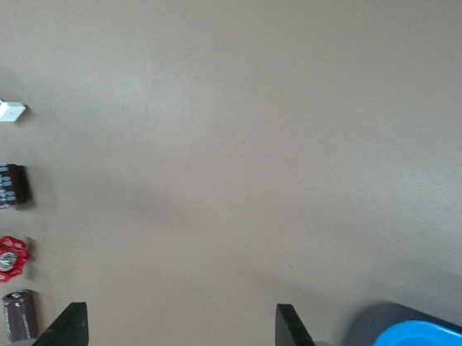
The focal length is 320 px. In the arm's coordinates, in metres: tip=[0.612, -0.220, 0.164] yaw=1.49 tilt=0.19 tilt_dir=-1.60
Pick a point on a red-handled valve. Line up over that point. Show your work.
Red-handled valve: at (3, 257)
Where the gripper would land: (222, 244)
Offset right in the picture ≈ -0.236 m
Offset up in the picture ≈ -0.014 m
Picture right, in the arm's axes = (cos(yaw), sin(yaw)) = (cos(1.49), sin(1.49)) = (0.081, 0.997)
Picture up, in the arm's axes = (-sin(yaw), cos(yaw)) = (-0.997, 0.081)
Move = offset right · picture right + offset up · picture up = -0.236 · (0.081, 0.997) + (-0.014) · (-0.997, 0.081) = (-0.005, -0.236) m
Target = tip + move = (0.612, -0.220) + (-0.005, -0.236) = (0.607, -0.456) m
Distance to move = √((-0.005)² + (-0.236)²) = 0.236 m
Lined up to begin with (within 0.02 m)? 0.236 ≥ 0.02, so no
